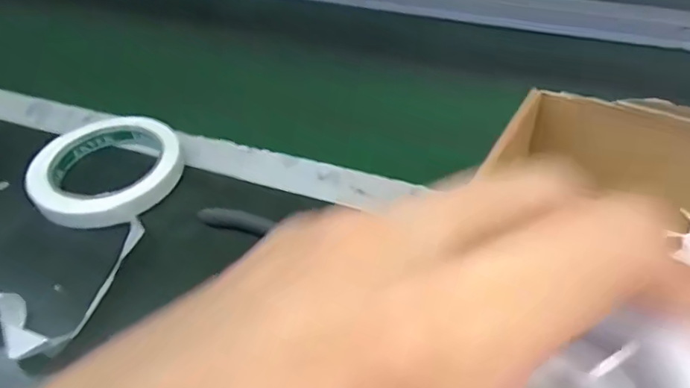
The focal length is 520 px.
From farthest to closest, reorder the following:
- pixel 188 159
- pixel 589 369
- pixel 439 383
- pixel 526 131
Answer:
pixel 188 159
pixel 526 131
pixel 589 369
pixel 439 383

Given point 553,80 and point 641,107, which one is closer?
point 641,107

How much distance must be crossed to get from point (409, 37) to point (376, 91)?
0.323 feet

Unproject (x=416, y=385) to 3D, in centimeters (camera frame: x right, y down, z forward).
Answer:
(0.9, 2.4, 6.7)

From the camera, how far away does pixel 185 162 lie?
1.271ft

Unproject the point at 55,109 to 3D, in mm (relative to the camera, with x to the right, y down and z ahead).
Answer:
(-273, -80, 491)

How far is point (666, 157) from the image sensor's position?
1.049 ft

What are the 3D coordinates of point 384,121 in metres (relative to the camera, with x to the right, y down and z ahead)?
(0.064, -0.115, 0.836)

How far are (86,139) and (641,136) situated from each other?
0.386 metres

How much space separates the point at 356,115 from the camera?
0.803 metres

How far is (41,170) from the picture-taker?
0.379 m

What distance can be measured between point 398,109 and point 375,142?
6.4cm

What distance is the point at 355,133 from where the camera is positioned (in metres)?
0.817

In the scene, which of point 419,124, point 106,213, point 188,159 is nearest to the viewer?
point 106,213

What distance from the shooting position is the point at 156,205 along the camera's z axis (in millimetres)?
366

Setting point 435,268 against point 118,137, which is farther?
point 118,137

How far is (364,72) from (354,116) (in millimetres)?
68

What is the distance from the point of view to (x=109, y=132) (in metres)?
0.406

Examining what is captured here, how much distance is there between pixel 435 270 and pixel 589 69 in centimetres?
90.8

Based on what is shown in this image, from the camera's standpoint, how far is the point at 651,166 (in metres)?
0.326

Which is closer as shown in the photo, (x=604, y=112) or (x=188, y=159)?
(x=604, y=112)

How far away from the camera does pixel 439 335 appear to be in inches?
2.77

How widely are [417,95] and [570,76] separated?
26.6 cm
